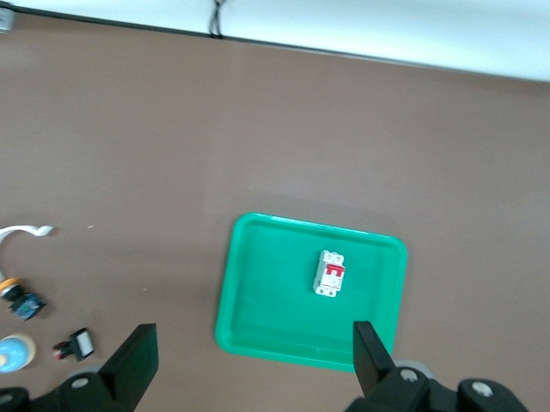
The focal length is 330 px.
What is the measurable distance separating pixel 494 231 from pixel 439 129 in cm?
23.3

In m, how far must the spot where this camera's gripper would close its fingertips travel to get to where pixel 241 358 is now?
0.529

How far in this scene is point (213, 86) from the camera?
2.127 ft

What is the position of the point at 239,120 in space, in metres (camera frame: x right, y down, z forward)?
(-0.073, -0.169, 0.648)

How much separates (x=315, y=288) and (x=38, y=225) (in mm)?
539

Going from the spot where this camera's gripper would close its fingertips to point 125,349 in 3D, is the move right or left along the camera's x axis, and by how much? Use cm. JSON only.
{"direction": "left", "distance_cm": 4.6}

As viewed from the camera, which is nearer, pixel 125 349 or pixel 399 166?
pixel 125 349

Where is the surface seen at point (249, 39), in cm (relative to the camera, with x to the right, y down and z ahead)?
(-5.4, -33.3, 65.6)

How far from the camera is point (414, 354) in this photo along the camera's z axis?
25.55 inches

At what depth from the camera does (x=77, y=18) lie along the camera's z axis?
642mm

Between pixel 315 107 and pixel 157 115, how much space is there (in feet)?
1.012

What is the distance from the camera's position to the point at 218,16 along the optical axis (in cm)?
65.1

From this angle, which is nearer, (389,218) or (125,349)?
(125,349)

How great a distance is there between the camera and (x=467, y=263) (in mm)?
658

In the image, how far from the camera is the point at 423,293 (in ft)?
2.143

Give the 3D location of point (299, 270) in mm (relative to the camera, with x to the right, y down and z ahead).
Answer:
(44, 123, 645)

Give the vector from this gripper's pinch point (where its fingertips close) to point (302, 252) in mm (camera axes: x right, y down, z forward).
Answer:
(61, 28, 483)

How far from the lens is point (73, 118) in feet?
2.086

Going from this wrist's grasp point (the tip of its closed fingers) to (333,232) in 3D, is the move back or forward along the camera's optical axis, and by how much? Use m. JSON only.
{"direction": "forward", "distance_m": 0.472}

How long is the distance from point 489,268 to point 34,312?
0.870 m

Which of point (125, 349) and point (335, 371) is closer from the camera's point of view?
point (125, 349)

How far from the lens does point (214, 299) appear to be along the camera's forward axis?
25.08 inches

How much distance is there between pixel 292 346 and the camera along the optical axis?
636 mm

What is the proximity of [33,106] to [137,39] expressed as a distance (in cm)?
23.7

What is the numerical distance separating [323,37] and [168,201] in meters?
0.443
